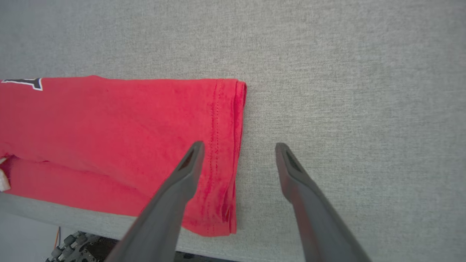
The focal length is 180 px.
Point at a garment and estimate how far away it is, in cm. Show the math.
Position in the image: (99, 133)
Edges: (119, 213), (123, 80)
Size in the image = √((123 - 119)² + (213 - 80)²) = 133 px
True size ≈ 12.6 cm
Depth = focal length × true size / size in the image = 180 × 12.6 / 133 = 17.1 cm
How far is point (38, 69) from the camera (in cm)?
20.5
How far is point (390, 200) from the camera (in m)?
0.12
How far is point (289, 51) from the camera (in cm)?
14.2
